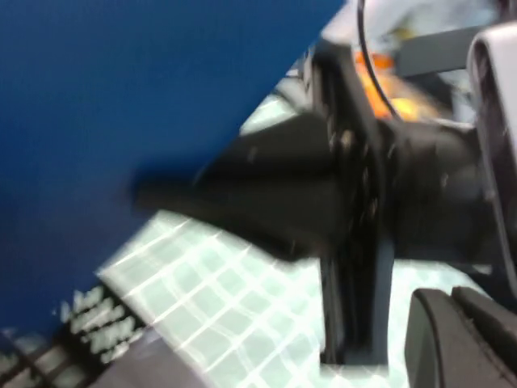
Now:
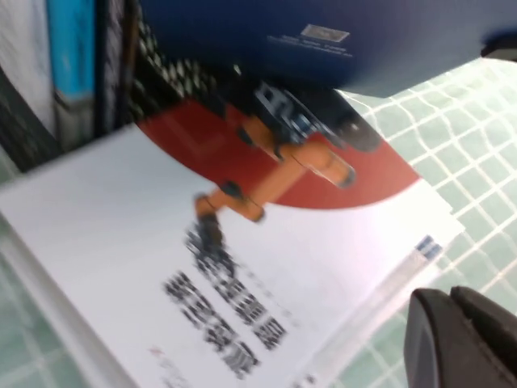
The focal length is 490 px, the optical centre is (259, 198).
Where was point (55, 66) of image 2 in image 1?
out of view
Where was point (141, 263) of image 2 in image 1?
out of view
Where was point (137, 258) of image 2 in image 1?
out of view
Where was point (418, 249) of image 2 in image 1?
out of view
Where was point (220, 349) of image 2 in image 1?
out of view
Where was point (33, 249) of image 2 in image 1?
out of view
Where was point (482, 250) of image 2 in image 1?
out of view
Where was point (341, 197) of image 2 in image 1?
out of view
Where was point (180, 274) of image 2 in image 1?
out of view
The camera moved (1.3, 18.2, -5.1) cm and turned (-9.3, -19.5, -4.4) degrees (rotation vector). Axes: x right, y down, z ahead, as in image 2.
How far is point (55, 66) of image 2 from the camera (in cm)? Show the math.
Same point in image 1: out of view, so can't triangulate
Depth ≈ 32.4 cm
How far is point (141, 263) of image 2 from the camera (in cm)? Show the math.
Same point in image 1: out of view, so can't triangulate
Depth ≈ 32.1 cm
